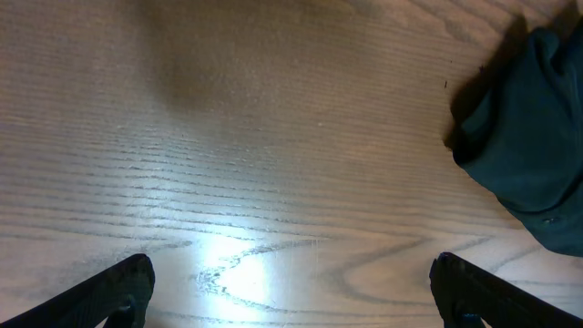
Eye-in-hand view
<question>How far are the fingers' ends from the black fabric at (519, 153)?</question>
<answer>24.5 centimetres</answer>
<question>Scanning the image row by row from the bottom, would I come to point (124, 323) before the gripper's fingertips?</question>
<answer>yes</answer>
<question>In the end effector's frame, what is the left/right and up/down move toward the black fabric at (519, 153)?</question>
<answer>18.9 centimetres right / 2.7 centimetres down</answer>
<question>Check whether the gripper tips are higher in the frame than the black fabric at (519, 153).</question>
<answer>no</answer>
